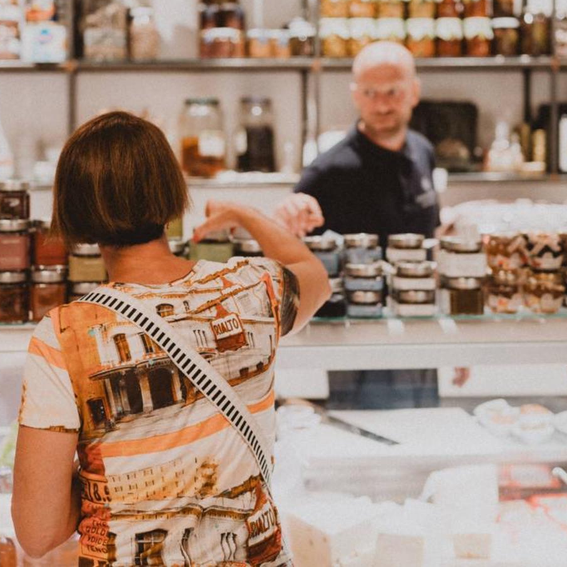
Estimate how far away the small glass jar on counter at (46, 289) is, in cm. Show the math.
Edge pixels: (38, 265), (38, 320)
Actual span ≈ 10.0 cm
Apparent span = 320 − 265 = 55 px
Focal length ≈ 1040 px
Depth = focal length × actual span ÷ apparent span = 1040 × 10.0 ÷ 55 = 189.1 cm
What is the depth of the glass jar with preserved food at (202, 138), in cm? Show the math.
Edge pixels: (199, 98), (205, 177)
Actual span ≈ 32.6 cm
Apparent span = √((205 − 199)² + (177 − 98)²) = 79 px
Depth = focal length × actual span ÷ apparent span = 1040 × 32.6 ÷ 79 = 429.2 cm
